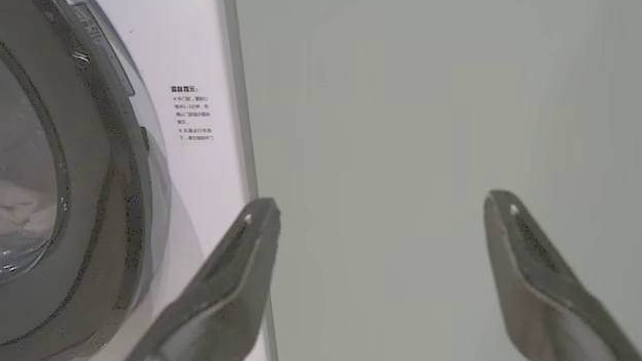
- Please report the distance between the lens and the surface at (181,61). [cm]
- about 39.1cm
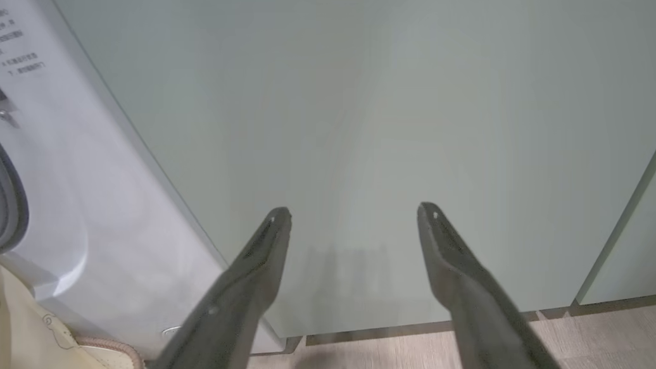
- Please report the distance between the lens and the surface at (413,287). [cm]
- about 36.2cm
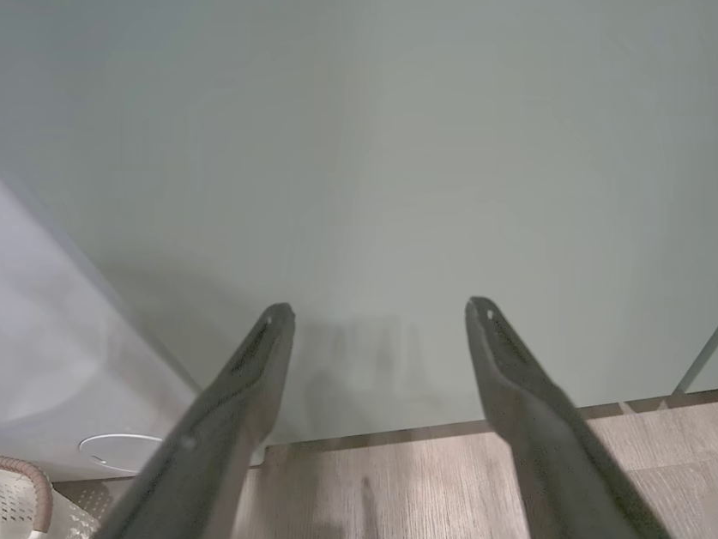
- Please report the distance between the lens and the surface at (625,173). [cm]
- about 20.2cm
